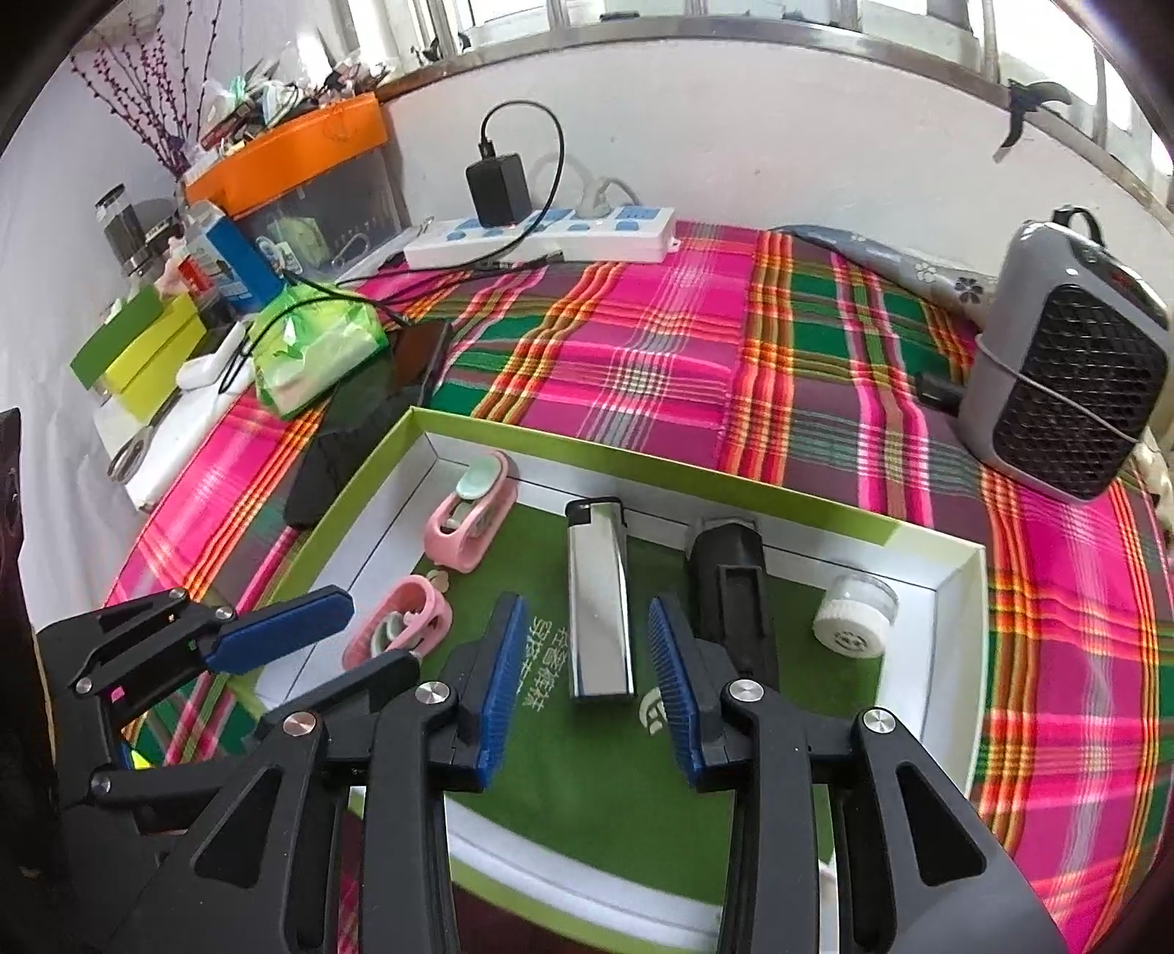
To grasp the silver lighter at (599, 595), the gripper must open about 0.020 meters.
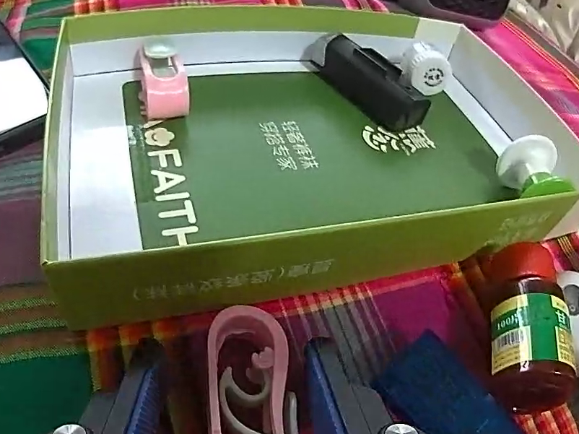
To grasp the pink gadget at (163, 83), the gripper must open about 0.020 meters.
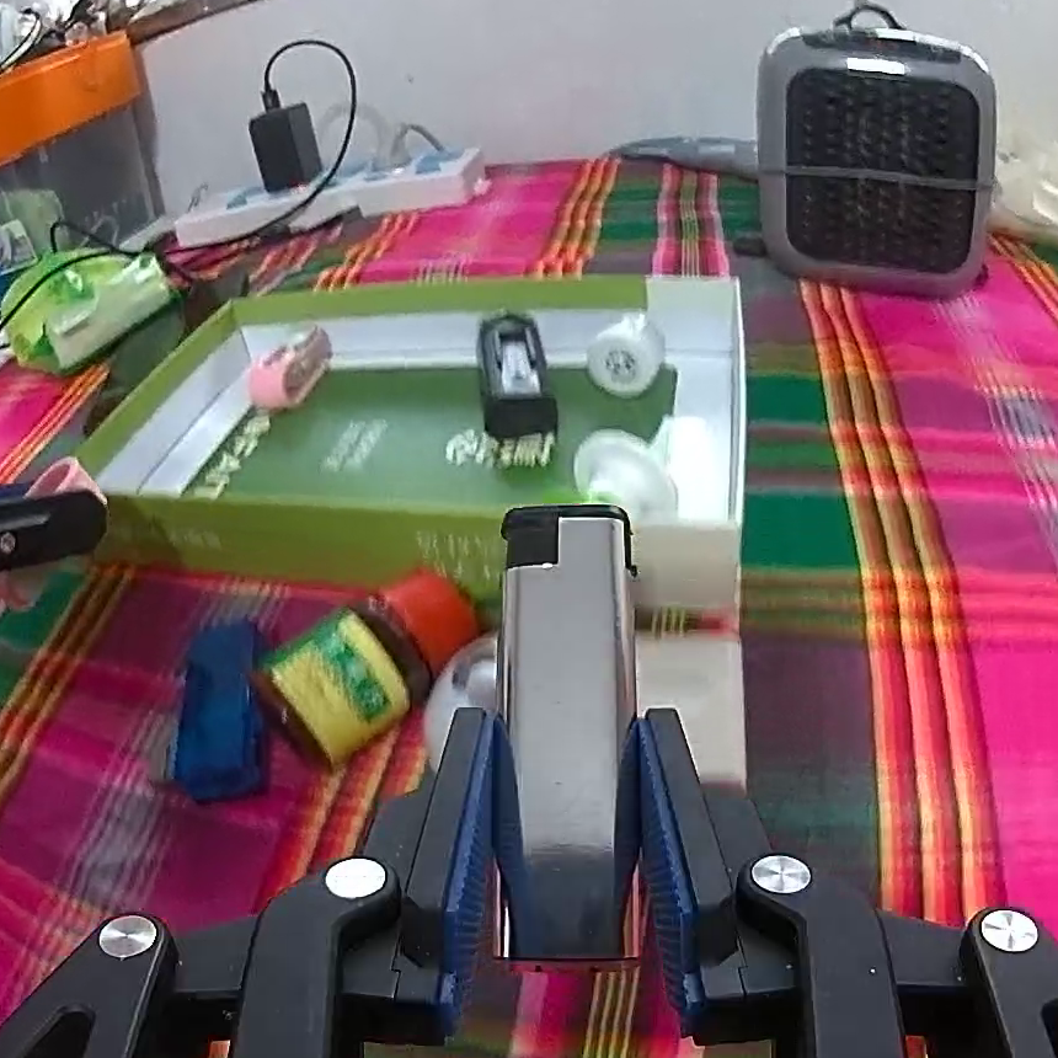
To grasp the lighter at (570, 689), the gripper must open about 0.021 meters.
